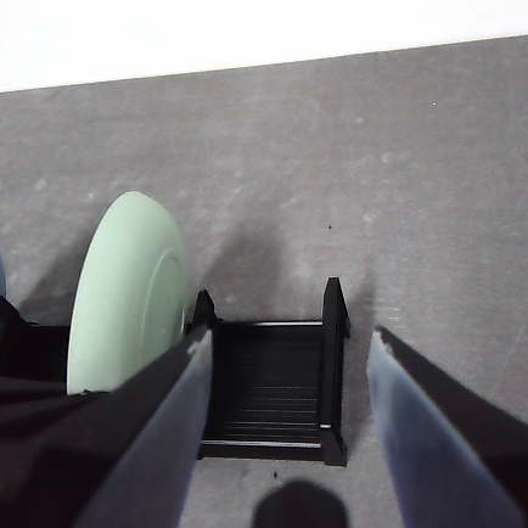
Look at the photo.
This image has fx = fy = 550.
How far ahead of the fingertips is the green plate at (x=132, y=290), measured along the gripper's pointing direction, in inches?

~8.0 in

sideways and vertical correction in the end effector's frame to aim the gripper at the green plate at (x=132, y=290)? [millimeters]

left 100 mm and down 84 mm

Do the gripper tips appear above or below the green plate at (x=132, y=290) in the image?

below

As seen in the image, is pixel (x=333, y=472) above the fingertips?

no

